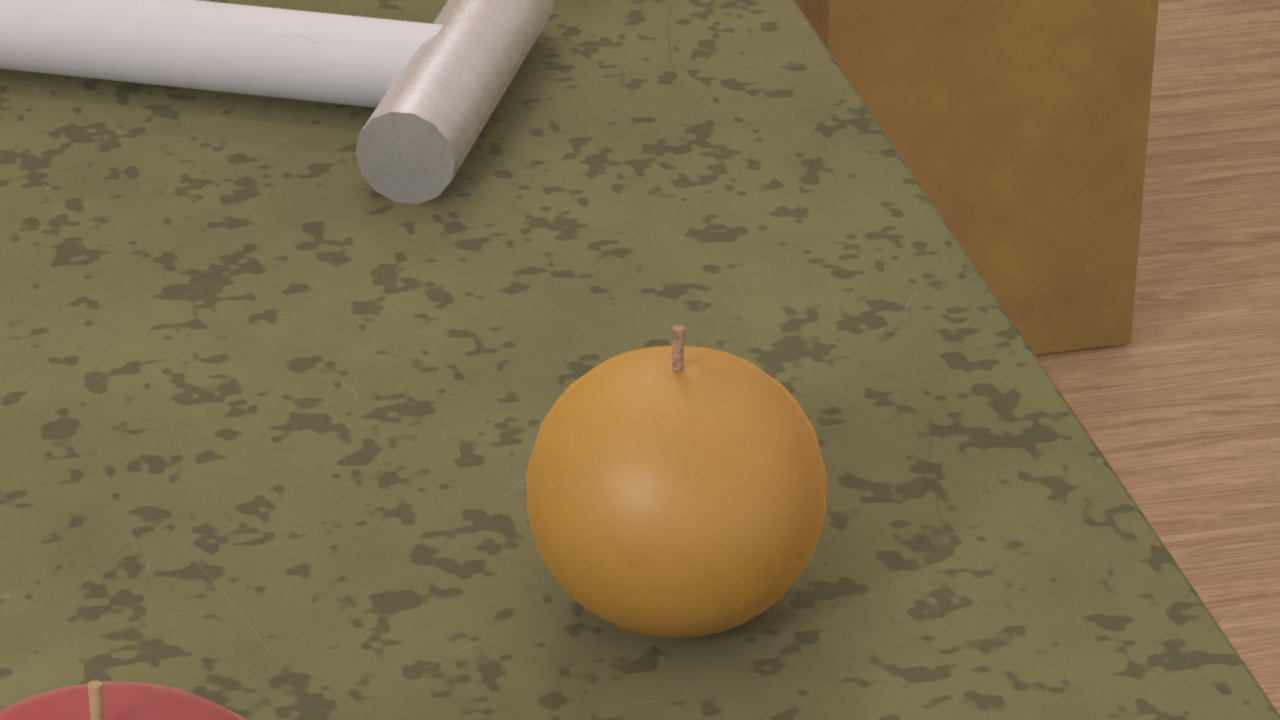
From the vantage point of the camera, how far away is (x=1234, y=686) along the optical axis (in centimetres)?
79.1

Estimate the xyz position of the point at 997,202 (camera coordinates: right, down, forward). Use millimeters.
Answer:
(223, -98, 2332)

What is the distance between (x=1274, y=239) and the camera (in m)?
2.54

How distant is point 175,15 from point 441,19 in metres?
0.07

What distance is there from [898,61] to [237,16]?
1.27m

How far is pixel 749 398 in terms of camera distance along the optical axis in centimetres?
78.4

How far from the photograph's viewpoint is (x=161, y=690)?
66.3cm

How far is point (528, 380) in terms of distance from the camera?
90.3 centimetres

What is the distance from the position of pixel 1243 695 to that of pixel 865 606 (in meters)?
0.09

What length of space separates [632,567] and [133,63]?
318mm

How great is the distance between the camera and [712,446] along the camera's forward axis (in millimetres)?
773

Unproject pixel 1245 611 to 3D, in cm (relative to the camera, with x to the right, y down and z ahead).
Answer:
(34.7, 14.4, 214.1)

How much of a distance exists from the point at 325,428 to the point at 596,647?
4.43 inches

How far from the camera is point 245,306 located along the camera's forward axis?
0.94 m

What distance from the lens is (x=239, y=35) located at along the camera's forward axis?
102.4cm

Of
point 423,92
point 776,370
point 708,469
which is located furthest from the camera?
point 423,92

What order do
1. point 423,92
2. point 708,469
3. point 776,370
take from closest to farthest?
1. point 708,469
2. point 776,370
3. point 423,92

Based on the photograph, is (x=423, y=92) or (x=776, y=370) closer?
(x=776, y=370)

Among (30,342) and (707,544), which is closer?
(707,544)

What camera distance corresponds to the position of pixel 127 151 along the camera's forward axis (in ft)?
3.31

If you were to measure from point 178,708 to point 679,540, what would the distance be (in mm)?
149

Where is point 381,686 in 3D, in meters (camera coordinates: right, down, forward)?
(-0.055, 0.069, 0.789)

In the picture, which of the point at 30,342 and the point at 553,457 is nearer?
the point at 553,457
